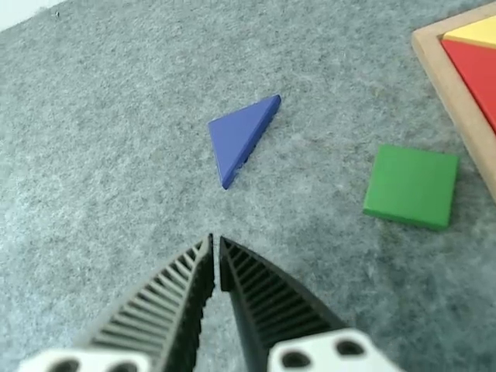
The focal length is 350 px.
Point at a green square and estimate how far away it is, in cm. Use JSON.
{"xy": [411, 187], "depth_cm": 15.7}
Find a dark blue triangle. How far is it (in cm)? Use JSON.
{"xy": [242, 138], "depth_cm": 20.2}
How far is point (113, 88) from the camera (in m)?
0.258
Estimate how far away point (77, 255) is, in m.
0.207
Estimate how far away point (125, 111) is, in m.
0.245
